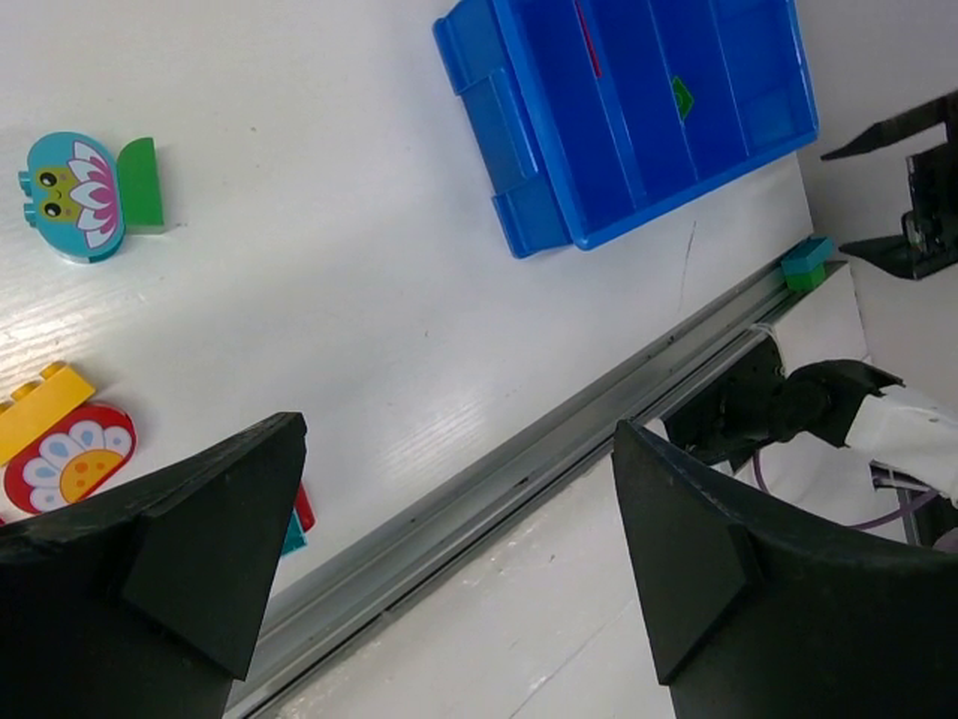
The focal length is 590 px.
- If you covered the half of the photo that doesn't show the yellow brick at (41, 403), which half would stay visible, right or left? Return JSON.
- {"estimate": "left"}
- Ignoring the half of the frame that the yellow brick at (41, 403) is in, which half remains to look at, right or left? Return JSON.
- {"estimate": "right"}
